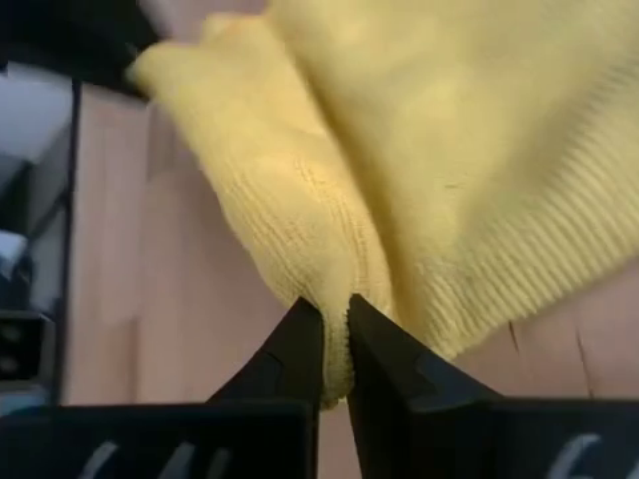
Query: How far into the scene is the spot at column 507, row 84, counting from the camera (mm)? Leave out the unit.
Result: 104
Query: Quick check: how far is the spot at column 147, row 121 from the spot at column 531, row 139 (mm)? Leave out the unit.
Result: 172
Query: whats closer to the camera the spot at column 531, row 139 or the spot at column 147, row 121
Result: spot at column 531, row 139
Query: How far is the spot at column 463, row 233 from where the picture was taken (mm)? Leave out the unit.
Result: 102
